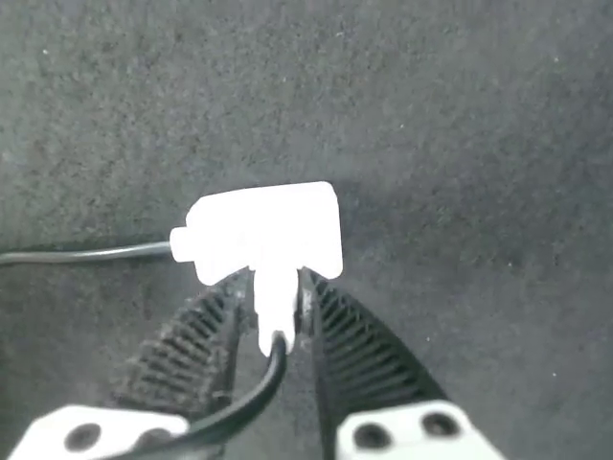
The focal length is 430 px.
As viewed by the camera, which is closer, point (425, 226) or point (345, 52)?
point (345, 52)

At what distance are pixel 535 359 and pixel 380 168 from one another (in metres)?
0.101

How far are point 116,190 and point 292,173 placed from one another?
0.200 ft

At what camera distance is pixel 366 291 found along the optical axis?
16.3 centimetres

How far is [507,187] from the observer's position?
147 mm

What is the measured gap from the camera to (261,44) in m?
0.132

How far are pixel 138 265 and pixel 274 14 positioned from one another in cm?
9.9

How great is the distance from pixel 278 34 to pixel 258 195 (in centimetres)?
4.9

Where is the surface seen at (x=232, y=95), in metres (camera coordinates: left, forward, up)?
(0.022, 0.137, 0.040)

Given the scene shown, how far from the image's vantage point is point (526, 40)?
0.131 m

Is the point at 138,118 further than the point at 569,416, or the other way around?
the point at 569,416

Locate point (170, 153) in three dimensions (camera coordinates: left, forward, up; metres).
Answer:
(0.043, 0.145, 0.023)

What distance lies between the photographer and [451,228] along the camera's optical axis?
0.153 metres

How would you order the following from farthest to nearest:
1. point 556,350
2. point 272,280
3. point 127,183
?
point 556,350, point 127,183, point 272,280

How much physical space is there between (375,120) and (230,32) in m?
0.052

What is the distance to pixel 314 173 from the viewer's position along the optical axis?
14.7cm

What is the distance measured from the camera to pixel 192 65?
0.134m

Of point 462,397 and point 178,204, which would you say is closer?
point 178,204

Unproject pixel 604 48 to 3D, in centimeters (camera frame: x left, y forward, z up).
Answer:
(-9.2, 13.1, 5.3)

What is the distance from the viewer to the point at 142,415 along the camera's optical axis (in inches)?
3.05

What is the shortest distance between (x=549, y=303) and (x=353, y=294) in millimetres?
73

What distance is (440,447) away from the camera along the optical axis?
73 millimetres

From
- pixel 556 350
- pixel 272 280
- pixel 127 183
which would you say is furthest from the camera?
pixel 556 350
